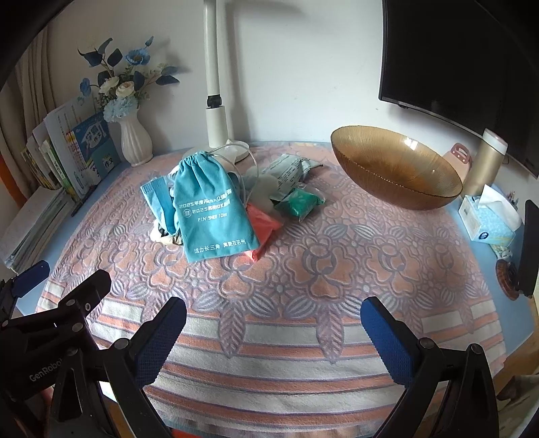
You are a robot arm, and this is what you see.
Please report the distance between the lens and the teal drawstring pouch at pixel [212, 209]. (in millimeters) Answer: The camera is 228 mm from the teal drawstring pouch at pixel [212, 209].
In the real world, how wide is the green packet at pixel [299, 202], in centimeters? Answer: My estimate is 3.9 cm.
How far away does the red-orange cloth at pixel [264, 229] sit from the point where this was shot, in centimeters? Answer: About 25.9 cm from the camera.
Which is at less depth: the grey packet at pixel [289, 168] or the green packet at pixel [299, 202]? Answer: The green packet is nearer the lens.
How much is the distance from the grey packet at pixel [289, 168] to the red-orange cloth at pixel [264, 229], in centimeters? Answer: That's roughly 13.4 cm.
